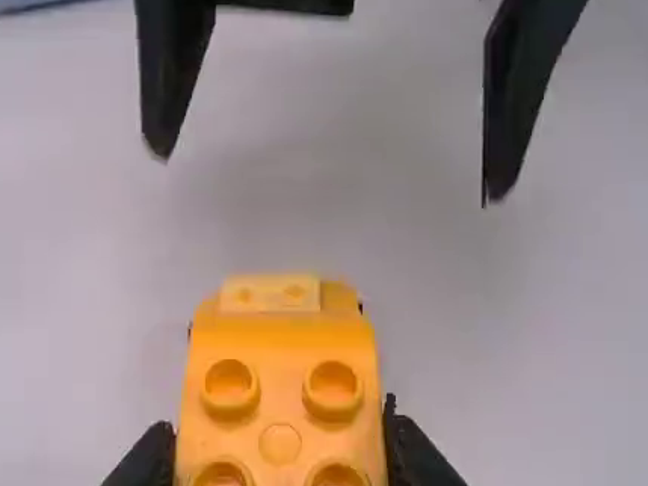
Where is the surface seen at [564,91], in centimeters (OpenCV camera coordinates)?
(12.2, -7.7, 30.8)

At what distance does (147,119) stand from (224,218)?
0.364ft

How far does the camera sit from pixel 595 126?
289mm

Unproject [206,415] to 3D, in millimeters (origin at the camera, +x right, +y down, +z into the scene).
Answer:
(-18, 27, 90)

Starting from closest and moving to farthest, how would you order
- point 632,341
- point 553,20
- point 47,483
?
point 553,20 → point 47,483 → point 632,341

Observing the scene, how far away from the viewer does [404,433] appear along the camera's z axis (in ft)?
0.28

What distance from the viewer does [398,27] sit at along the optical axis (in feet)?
1.20

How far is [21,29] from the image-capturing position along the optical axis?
41.2 cm

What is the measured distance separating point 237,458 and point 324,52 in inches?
12.02

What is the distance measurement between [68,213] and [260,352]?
0.22 meters

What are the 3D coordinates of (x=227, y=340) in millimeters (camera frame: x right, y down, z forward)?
(-16, 16, 99)

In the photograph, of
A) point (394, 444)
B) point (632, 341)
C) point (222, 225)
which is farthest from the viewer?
point (222, 225)

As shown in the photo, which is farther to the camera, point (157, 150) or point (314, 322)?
point (157, 150)

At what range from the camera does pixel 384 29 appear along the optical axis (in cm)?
36.4

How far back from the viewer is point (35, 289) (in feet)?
0.82

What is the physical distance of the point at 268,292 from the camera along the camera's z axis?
0.11 meters

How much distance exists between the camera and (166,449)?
81 millimetres

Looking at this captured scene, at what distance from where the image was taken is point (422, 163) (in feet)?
0.92

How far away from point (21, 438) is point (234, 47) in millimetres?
258

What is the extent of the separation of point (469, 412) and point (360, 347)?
0.12m

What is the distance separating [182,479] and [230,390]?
0.02 m

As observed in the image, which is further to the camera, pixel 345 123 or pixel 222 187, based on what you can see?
pixel 345 123

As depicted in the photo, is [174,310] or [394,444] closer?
[394,444]
